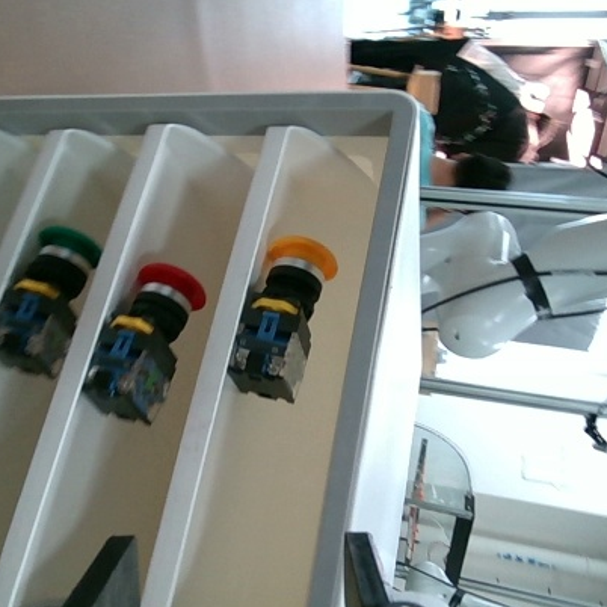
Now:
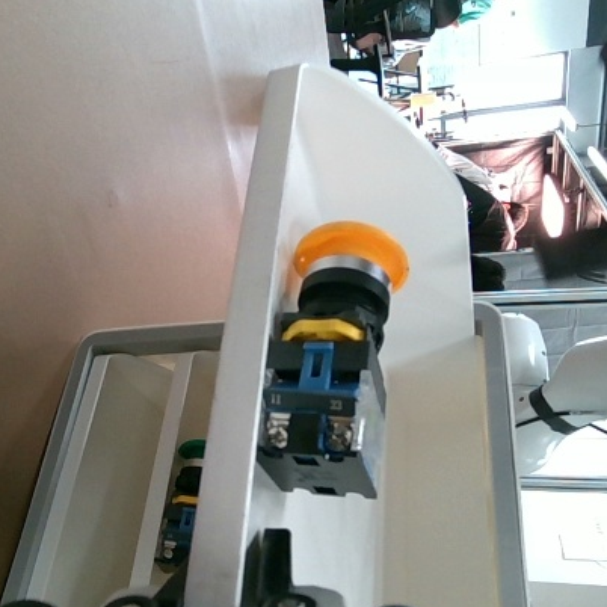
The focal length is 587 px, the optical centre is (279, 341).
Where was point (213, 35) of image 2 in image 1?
out of view
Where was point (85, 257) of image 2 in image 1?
out of view
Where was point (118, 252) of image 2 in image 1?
[12, 19]
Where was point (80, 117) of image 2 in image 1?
out of view
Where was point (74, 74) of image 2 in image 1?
out of view
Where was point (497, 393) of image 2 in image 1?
[392, 190]
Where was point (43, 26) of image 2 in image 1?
out of view
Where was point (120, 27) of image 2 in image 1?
out of view
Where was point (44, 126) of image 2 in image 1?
out of view
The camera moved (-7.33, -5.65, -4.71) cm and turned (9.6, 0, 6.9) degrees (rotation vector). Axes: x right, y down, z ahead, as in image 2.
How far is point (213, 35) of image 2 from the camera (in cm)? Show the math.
In image 1: out of view, so can't triangulate
Depth ≈ 69.0 cm
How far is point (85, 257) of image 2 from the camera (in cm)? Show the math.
In image 1: out of view, so can't triangulate
Depth ≈ 43.2 cm
